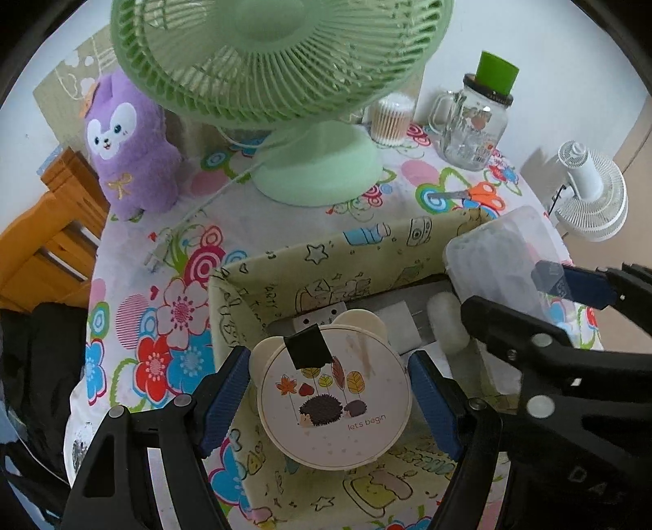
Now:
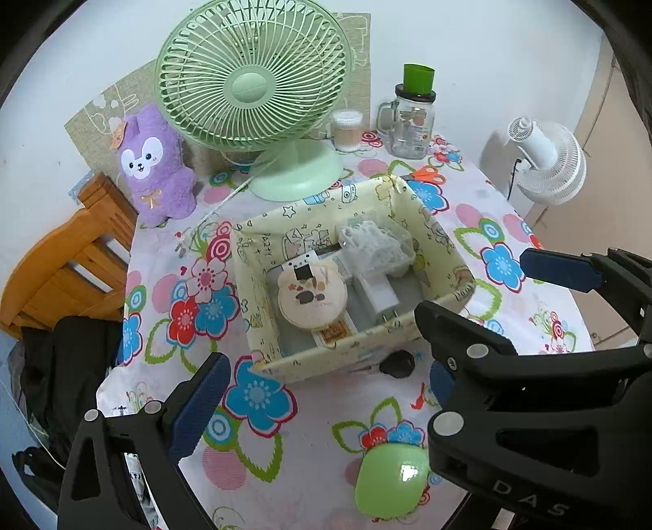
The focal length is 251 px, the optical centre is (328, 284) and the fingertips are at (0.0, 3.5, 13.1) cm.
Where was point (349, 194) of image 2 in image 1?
[421, 234]
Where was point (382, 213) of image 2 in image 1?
[457, 265]
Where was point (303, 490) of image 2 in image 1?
out of view
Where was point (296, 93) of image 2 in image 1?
[348, 44]
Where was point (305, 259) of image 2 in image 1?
[329, 318]
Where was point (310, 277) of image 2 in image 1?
[327, 360]
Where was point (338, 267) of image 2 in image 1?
[388, 330]
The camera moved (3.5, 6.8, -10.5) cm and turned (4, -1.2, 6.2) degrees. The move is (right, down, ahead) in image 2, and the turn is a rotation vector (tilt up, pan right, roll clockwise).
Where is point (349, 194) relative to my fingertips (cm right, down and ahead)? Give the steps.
Match in image 1: (421, 234)
Lens distortion: small
With the camera's turn undone = (421, 234) rotated by (-4, 1.2, -6.2) degrees = (421, 242)
Disparity in x = 421 − 349 = 72 px
Pixels from centre = 421 − 328 = 93 px
Depth = (focal length × move right − pixels from centre × move ahead) / disparity = (251 × 3.5 − 93 × (-10.5)) / 72 = (878.5 − (-976.5)) / 72 = 1855 / 72 = 25.8 cm
Right of the camera ≈ 2.3 cm
Down from the camera ≈ -9.7 cm
Offset = (right, down, depth) − fingertips = (2.3, -9.7, 25.8) − (0.0, 3.5, 13.1) = (2.3, -13.2, 12.7) cm
Is that point where the fingertips would close? no
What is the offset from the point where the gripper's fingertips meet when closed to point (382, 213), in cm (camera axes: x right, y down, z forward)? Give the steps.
Match in image 1: (457, 265)
Lens distortion: too large to triangulate
Depth ≈ 29.0 cm
Right of the camera ≈ 6.5 cm
Down from the camera ≈ -8.6 cm
Offset = (right, down, depth) − fingertips = (6.5, -8.6, 29.0) − (0.0, 3.5, 13.1) = (6.5, -12.1, 15.9) cm
Is that point where the fingertips would close? no
